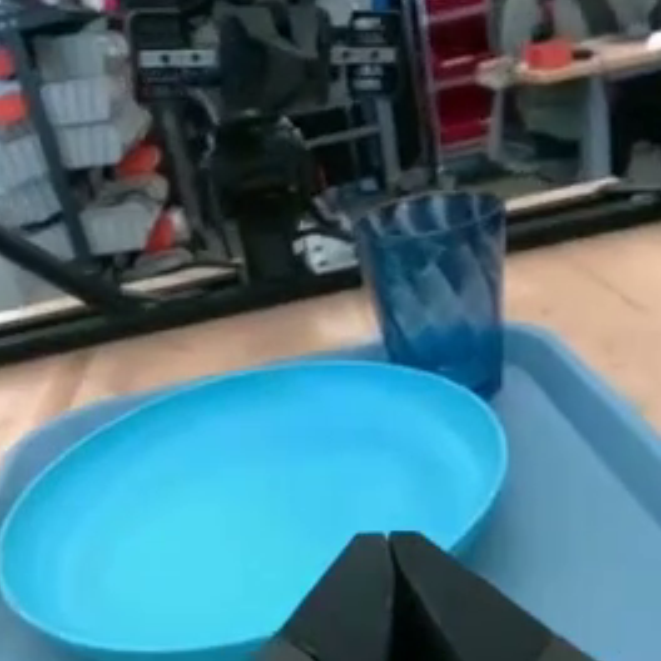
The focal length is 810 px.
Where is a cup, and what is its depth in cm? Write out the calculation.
Location: (434, 286)
Opposite edges: (374, 294), (502, 294)
Span in the image = 502 − 374 = 128 px
Actual span ≈ 7.1 cm
Distance = focal length × actual span / span in the image = 810 × 7.1 / 128 = 44.9 cm
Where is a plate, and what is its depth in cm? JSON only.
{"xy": [249, 512], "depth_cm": 41.4}
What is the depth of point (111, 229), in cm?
259.0
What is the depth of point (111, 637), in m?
0.343
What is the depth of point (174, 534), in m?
0.411
